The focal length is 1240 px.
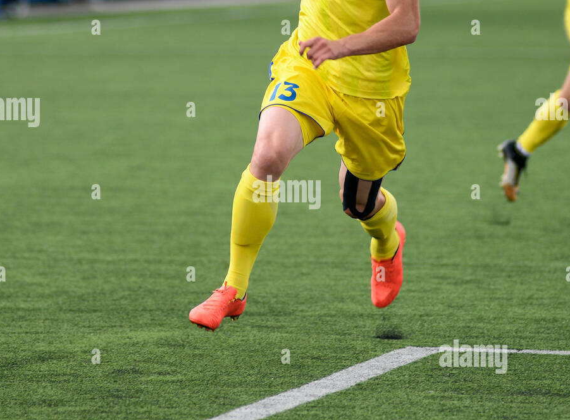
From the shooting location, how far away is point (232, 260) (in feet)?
16.6

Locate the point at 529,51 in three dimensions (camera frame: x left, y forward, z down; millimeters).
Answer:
(-3766, 19097, -2444)

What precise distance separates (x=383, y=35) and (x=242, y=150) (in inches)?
223

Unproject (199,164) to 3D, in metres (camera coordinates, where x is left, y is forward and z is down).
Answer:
(0.67, 9.73, -0.36)

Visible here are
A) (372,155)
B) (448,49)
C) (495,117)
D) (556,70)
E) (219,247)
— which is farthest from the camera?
(448,49)

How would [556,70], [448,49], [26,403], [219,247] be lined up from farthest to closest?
[448,49] > [556,70] > [219,247] > [26,403]

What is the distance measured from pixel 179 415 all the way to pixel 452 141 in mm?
7115

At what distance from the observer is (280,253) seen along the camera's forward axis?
269 inches

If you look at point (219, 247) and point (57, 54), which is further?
point (57, 54)

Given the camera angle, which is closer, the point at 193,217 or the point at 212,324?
the point at 212,324

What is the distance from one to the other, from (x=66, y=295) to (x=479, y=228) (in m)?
2.72

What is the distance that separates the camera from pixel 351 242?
7.13 metres

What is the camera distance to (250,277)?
6286 millimetres

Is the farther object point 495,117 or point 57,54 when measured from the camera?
point 57,54

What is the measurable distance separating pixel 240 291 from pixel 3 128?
7.22 m

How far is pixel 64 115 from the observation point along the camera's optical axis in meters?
12.5

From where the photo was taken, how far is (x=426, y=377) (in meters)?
4.64

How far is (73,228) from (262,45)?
1250 cm

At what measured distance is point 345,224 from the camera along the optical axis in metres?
7.61

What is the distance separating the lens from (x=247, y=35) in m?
21.4

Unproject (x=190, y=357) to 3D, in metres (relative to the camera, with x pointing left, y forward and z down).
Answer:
(0.37, 4.91, 0.58)

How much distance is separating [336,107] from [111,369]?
1.38m

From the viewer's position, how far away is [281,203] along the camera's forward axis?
8.31m
